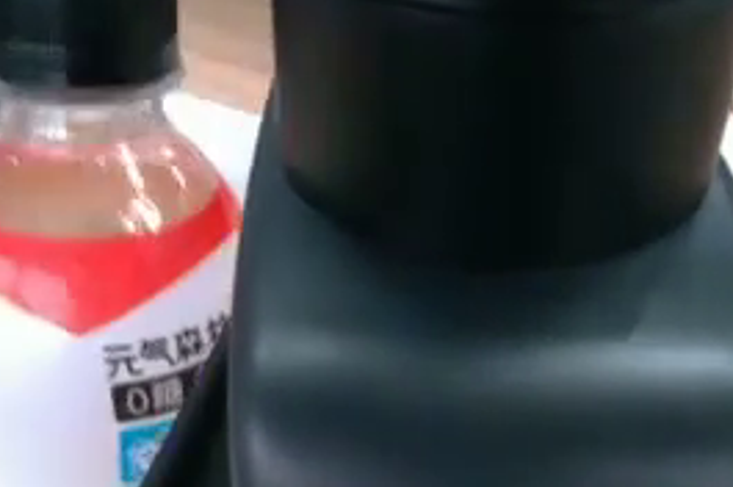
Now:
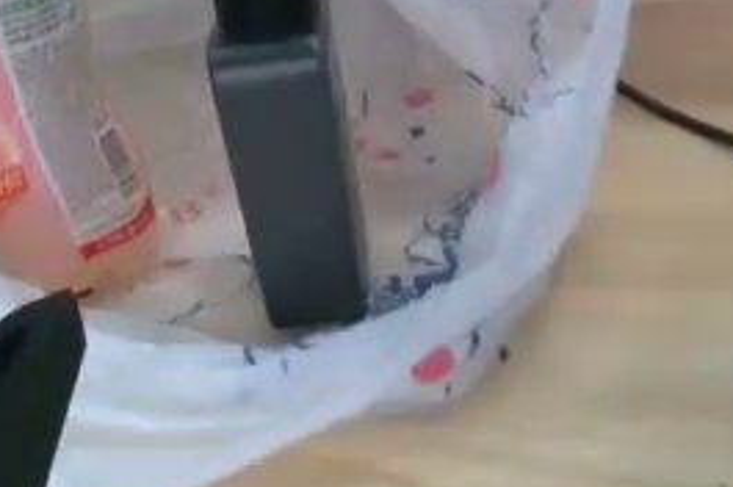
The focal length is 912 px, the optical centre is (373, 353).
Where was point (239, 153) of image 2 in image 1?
out of view
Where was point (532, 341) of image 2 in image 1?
out of view
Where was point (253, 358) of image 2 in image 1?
out of view
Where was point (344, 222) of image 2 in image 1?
out of view
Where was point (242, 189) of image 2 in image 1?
out of view
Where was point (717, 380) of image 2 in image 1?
out of view
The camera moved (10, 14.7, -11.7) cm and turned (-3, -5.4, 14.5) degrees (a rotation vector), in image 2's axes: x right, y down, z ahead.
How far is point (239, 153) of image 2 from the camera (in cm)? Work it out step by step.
In image 1: out of view, so can't triangulate
Estimated depth ≈ 28.5 cm
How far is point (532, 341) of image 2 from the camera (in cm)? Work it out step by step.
In image 1: out of view, so can't triangulate
Estimated depth ≈ 31.4 cm
